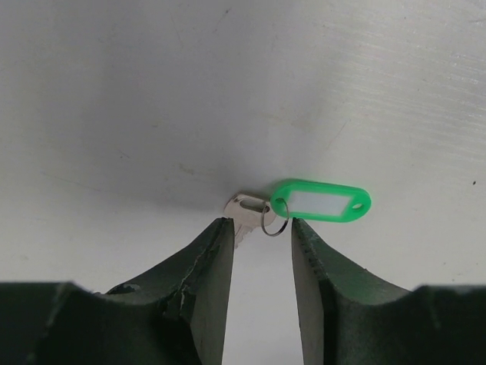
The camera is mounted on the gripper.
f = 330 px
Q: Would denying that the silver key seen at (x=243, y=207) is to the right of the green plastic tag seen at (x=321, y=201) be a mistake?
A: no
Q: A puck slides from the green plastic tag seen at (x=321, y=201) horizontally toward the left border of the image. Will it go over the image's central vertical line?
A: yes
